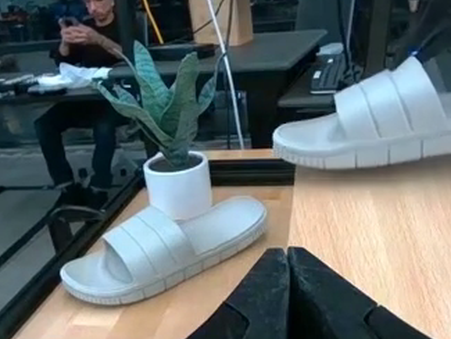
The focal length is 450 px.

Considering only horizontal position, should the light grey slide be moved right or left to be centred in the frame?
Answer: left
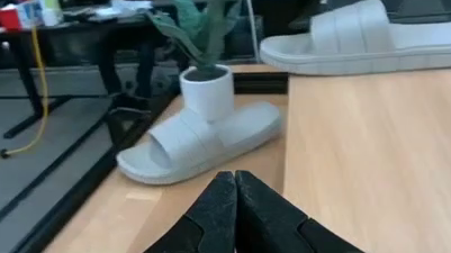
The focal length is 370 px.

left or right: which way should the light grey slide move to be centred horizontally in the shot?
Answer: left
